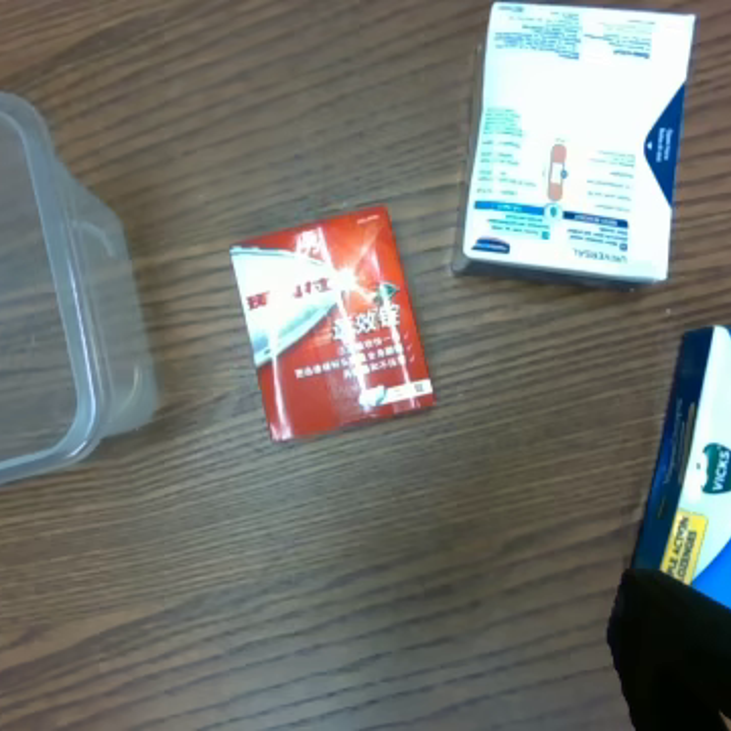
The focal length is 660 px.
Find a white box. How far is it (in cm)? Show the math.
Position in the image: (585, 63)
Edges: (475, 133), (677, 155)
Size in the image = √((677 − 475)² + (155 − 133)²) = 203 px
Actual size ≈ 8.0 cm
Distance from the camera = focal length × actual size / size in the image = 660 × 8.0 / 203 = 26.0 cm
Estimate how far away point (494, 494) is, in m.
0.29
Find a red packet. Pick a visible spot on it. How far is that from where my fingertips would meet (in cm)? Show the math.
Where the fingertips would meet: pixel (287, 604), depth ≈ 9.5 cm
Red packet: pixel (319, 273), depth ≈ 27.8 cm
Ahead = object depth − fingertip depth = 27.8 − 9.5 = 18.3 cm
Right of the fingertips ≈ 1.3 cm
Down from the fingertips ≈ -7.3 cm
Distance = √(ahead² + right² + down²) = √(18.3² + 1.3² + (-7.3)²) = 19.7 cm
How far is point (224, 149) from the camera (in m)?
0.32
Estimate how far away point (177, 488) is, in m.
0.31
